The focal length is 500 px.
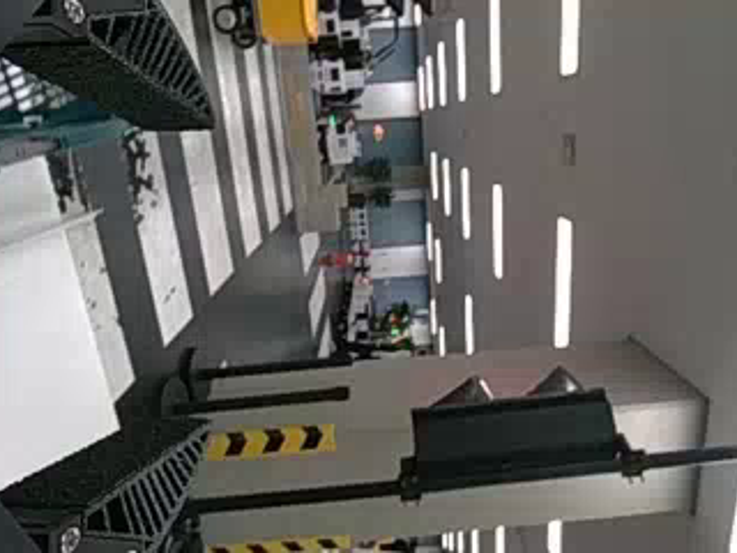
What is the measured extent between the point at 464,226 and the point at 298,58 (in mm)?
3910

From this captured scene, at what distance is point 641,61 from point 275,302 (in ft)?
12.08

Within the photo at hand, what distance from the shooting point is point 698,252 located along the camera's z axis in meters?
2.40

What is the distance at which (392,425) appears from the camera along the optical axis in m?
2.50

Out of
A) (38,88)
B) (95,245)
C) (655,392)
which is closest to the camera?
(38,88)

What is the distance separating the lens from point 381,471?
2542mm

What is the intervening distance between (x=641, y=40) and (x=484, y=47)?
4091 millimetres

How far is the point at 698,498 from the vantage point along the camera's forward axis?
8.313 feet

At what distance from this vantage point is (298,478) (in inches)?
100.37

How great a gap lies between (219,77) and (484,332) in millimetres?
5583

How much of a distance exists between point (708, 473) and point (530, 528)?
4.16 m

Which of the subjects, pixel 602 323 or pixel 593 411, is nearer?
pixel 593 411

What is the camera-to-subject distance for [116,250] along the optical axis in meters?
2.15

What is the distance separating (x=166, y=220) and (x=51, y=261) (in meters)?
2.23

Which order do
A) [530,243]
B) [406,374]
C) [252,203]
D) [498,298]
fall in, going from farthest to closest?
[498,298], [530,243], [252,203], [406,374]

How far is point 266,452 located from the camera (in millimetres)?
2502

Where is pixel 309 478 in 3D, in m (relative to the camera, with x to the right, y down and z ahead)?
(-0.293, 1.020, 2.549)

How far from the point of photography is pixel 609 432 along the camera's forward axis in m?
1.70

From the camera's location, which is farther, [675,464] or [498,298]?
[498,298]

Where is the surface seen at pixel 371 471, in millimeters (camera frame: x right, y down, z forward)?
(21, 990, 2542)

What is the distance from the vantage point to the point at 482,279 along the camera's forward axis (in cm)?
765.2

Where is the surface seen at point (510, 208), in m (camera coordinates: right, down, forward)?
(1.694, -0.813, 5.862)
